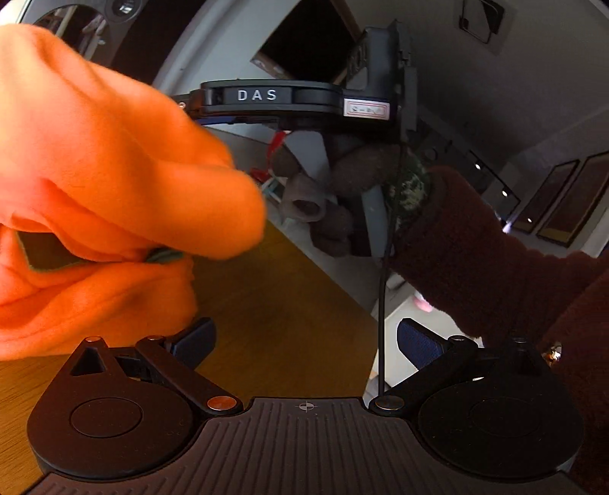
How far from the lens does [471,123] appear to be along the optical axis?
12.398ft

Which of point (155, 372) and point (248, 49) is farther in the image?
point (248, 49)

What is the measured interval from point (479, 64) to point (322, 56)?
190.0 cm

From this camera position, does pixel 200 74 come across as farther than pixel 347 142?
Yes

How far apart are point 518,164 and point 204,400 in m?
5.16

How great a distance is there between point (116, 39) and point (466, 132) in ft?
16.85

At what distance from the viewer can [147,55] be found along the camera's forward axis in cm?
105.5

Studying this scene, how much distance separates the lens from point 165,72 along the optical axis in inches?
55.39

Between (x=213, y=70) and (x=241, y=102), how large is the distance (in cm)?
220.5

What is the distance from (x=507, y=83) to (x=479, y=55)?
0.46m

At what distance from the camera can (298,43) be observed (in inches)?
85.16

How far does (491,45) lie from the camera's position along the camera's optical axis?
1.91 m

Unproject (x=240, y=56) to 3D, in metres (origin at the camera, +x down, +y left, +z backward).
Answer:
(-1.550, 0.514, -1.878)

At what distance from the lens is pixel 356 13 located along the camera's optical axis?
7.237 ft

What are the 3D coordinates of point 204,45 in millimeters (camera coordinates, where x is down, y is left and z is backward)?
(-1447, 706, -1558)

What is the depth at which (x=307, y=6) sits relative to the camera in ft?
5.95

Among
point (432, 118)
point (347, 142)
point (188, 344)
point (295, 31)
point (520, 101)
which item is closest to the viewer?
point (188, 344)

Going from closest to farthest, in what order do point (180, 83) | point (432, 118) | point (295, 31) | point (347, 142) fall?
point (347, 142) → point (180, 83) → point (295, 31) → point (432, 118)

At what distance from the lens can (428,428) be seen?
48mm

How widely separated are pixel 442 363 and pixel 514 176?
5.21 metres

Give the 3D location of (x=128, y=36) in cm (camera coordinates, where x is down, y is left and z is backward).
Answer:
(-102.5, 84.4, -87.9)

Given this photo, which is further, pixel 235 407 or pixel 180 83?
pixel 180 83

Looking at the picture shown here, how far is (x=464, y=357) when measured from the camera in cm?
7.8
